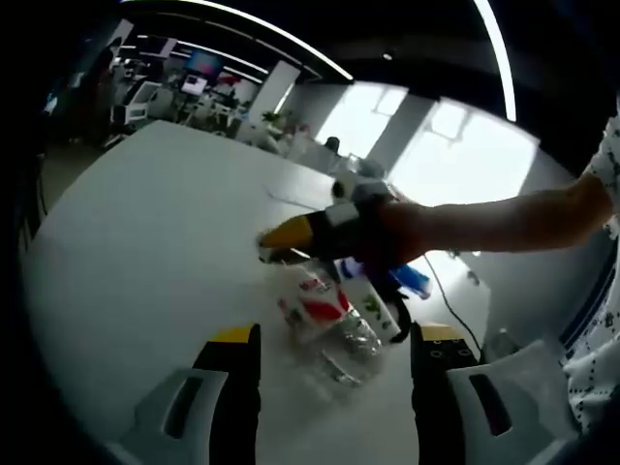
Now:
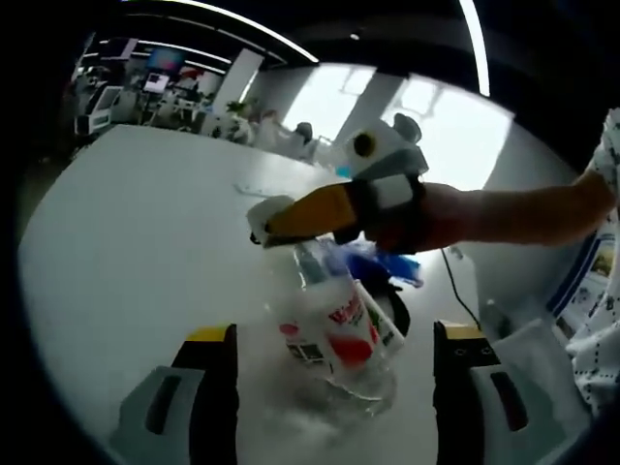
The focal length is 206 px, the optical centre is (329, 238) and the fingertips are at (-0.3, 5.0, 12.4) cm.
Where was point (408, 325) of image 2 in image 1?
[408, 329]
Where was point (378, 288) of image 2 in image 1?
[388, 295]
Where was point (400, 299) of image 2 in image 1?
[405, 307]
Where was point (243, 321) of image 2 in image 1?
[264, 319]
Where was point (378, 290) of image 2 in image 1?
[388, 296]
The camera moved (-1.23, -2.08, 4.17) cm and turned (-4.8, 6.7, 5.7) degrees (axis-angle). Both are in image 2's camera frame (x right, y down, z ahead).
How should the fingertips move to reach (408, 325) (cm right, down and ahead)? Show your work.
Match in image 1: (408, 329)
Lens distortion: noticeable, but triangulation still works here
Corrected for the turn = (408, 329) rotated by (4.8, -6.7, -5.7) degrees = (387, 300)
Parallax in y = 300 - 325 = -25 px
Pixels from centre = 300 - 238 = 62 px
Depth = (focal length * move down - pixels from centre * move ahead) / parallax = (206 * (-2.08) - 62 * 4.17) / (-25) = (-428.48 - 258.54) / (-25) = -687.02 / (-25) = 27.5 cm
Right of the camera: about 11.8 cm
Down from the camera: about 13.0 cm
From the fingertips = (right, down, depth) - fingertips = (11.8, 13.0, 27.5) - (-0.3, 5.0, 12.4) = (12.1, 8.0, 15.1) cm
Would the fingertips close on that exact spot? no
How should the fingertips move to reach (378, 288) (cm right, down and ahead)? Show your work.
Match in image 1: (388, 295)
Lens distortion: small
Corrected for the turn = (388, 295) rotated by (4.8, -6.7, -5.7) degrees = (366, 271)
Parallax in y = 271 - 288 = -17 px
Pixels from centre = 271 - 238 = 33 px
Depth = (focal length * move down - pixels from centre * move ahead) / parallax = (206 * (-2.08) - 33 * 4.17) / (-17) = (-428.48 - 137.61) / (-17) = -566.09 / (-17) = 33.3 cm
Right of the camera: about 8.1 cm
Down from the camera: about 8.4 cm
From the fingertips = (right, down, depth) - fingertips = (8.1, 8.4, 33.3) - (-0.3, 5.0, 12.4) = (8.4, 3.4, 20.9) cm
Would the fingertips close on that exact spot? no
